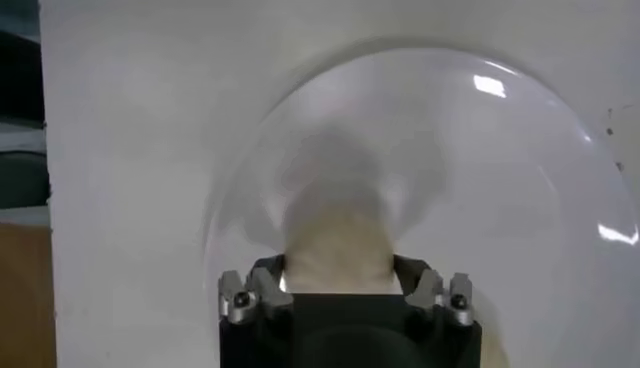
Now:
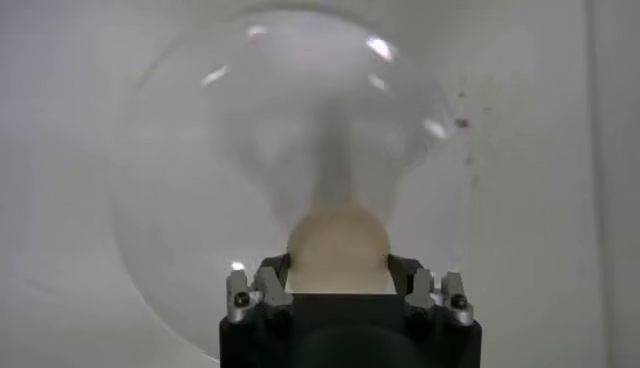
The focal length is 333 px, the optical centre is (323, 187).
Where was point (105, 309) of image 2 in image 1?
out of view
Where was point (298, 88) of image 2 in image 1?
[422, 140]
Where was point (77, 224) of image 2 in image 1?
[169, 321]
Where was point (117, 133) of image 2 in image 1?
[210, 208]
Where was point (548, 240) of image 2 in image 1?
out of view
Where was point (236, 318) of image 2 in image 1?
on the gripper
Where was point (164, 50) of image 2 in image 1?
[259, 105]
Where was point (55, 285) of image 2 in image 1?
out of view
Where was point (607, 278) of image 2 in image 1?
out of view
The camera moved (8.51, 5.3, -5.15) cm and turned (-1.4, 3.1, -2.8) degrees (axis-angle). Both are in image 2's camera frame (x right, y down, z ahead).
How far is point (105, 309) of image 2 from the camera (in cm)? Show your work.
Same point in image 1: out of view, so can't triangulate
Depth: about 28.7 cm
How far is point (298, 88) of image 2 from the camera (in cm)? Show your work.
Same point in image 1: (422, 140)
Lens distortion: small
Without the rotation = (422, 140) rotated by (1.4, -3.1, 2.8) degrees = (405, 137)
Disparity in x = 405 - 298 = 107 px
Pixels from centre = 405 - 323 = 82 px
Depth = (focal length * move right - pixels from centre * move ahead) / disparity = (333 * 8.51 - 82 * (-5.15)) / 107 = (2833.83 - (-422.3)) / 107 = 3256.13 / 107 = 30.4 cm
